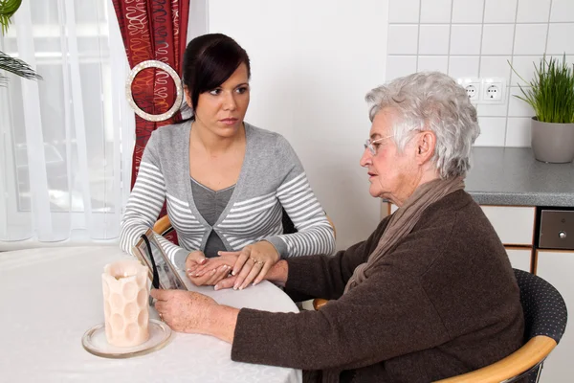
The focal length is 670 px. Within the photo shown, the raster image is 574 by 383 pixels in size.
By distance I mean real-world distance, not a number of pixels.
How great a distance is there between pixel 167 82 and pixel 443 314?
180cm

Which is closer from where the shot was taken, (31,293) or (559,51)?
(31,293)

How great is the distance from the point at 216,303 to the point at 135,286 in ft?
0.60

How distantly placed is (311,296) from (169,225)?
612 millimetres

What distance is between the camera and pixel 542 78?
100 inches

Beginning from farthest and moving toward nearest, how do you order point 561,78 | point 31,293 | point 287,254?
point 561,78 → point 287,254 → point 31,293

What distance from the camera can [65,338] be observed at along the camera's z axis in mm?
1292

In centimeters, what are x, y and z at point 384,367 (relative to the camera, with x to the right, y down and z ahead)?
(20, 36, 138)

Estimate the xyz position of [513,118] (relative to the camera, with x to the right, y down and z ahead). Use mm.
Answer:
(932, -302, 2748)

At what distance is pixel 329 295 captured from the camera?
1.75 meters

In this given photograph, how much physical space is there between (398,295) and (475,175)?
117 cm

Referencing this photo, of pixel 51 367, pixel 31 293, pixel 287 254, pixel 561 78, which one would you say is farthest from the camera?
pixel 561 78

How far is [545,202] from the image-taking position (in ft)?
6.86

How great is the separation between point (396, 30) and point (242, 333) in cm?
181

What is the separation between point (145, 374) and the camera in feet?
3.81

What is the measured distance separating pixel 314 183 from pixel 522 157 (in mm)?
846

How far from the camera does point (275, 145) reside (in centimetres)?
203

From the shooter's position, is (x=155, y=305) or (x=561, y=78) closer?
(x=155, y=305)

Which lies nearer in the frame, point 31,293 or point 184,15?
point 31,293

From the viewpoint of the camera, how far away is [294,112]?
279 centimetres

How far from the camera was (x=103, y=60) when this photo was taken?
2824 millimetres

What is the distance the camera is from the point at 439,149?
143 cm

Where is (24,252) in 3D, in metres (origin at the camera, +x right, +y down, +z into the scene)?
(-0.69, 0.16, 1.76)
